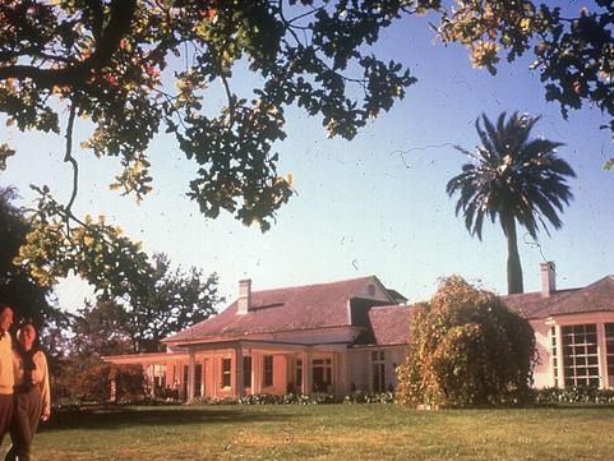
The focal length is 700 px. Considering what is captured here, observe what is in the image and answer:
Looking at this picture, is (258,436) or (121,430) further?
(121,430)

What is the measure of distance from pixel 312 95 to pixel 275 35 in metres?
1.06

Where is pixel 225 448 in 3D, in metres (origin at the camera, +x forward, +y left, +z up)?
(12.11, 1.41, -3.77)

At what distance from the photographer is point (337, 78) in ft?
24.4

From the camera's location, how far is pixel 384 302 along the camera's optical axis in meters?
46.5

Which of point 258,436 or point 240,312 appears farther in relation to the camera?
point 240,312

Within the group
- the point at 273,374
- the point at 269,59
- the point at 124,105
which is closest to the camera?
the point at 269,59

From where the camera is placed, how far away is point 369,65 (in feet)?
25.4

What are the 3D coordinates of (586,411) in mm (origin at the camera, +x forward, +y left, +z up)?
(20343, -8125, -5268)

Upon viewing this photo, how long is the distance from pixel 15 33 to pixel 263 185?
373 cm

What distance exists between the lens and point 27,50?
862cm

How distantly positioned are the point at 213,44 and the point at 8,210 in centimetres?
2698

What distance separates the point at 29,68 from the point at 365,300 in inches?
1521

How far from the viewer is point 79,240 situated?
879 centimetres

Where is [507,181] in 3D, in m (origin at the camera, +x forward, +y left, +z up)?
(45.84, -13.12, 3.18)

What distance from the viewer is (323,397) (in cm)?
3425

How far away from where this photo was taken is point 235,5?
22.5 ft

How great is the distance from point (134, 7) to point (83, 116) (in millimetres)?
2700

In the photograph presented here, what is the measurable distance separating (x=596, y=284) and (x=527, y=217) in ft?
45.5

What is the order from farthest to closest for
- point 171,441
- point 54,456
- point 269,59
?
point 171,441 > point 54,456 > point 269,59

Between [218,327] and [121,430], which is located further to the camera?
[218,327]

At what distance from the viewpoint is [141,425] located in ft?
63.4

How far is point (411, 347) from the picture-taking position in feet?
86.2
